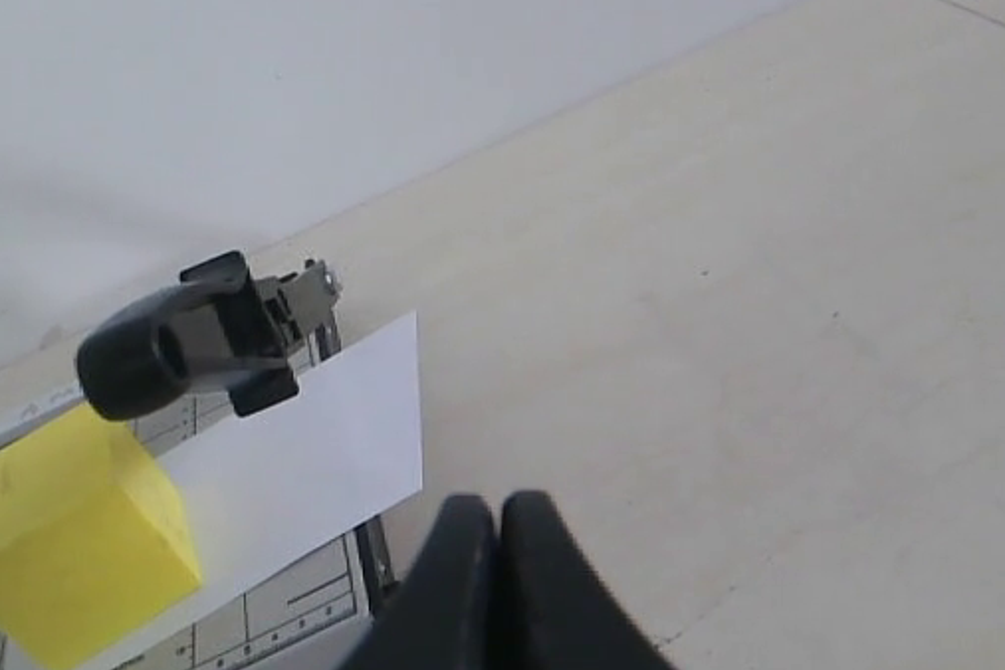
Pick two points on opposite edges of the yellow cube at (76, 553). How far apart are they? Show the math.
True size ≈ 8.3 cm
Endpoints: (8, 447), (128, 634)
Size in pixels = √((128 - 8)² + (634 - 447)²) = 222 px
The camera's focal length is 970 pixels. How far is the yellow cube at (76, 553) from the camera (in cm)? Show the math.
Distance = focal length × true size / size in pixels = 970 × 8.3 / 222 = 36.3 cm
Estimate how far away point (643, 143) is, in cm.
57.0
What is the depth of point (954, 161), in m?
0.46
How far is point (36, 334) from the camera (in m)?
0.64
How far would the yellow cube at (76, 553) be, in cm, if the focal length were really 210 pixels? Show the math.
Distance = focal length × true size / size in pixels = 210 × 8.3 / 222 = 7.9 cm
